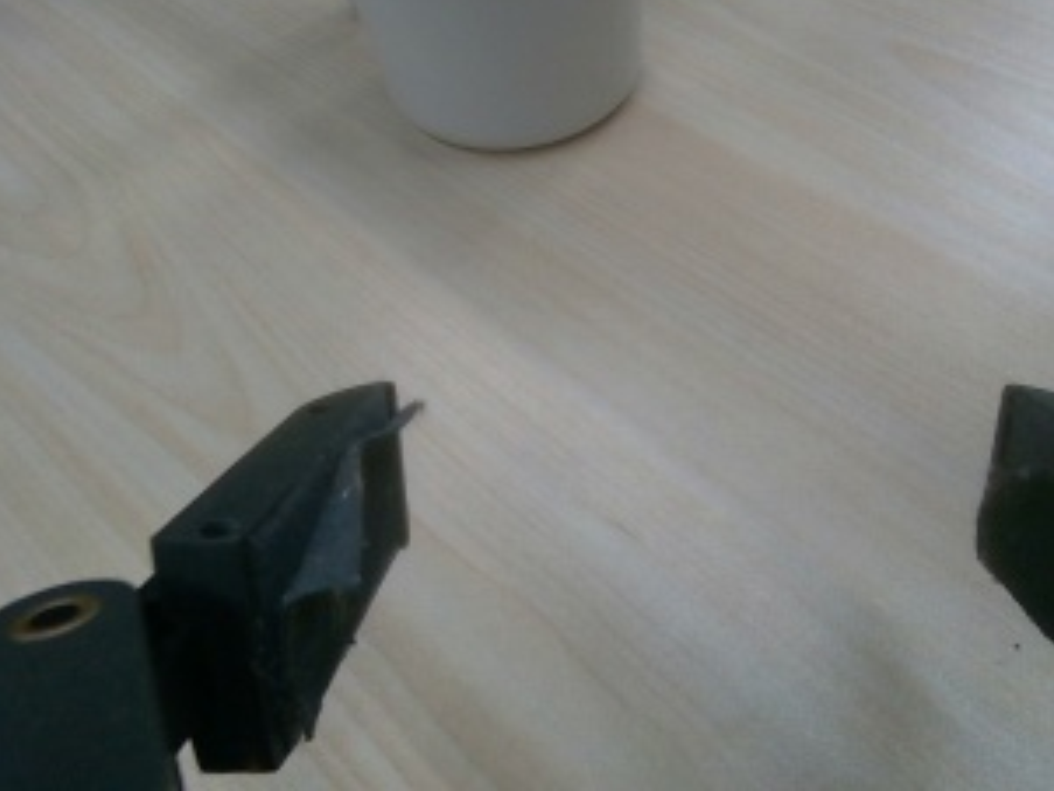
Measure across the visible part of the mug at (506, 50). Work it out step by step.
Real span ≈ 6.5 cm
Opposite edges: (376, 50), (639, 50)
Span in pixels = 639 − 376 = 263 px
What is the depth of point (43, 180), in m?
0.20
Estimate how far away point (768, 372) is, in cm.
15.5
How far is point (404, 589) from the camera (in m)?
0.13
